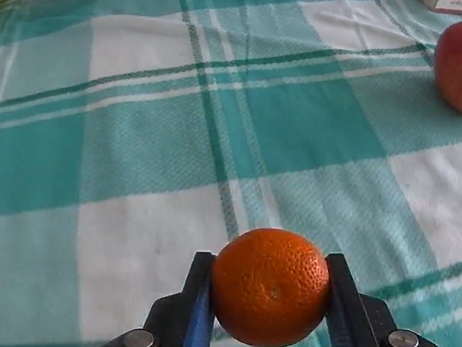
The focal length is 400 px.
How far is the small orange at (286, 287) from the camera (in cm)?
10.5
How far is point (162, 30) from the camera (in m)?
0.29
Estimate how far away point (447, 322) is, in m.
0.17
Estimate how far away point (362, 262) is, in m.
0.19
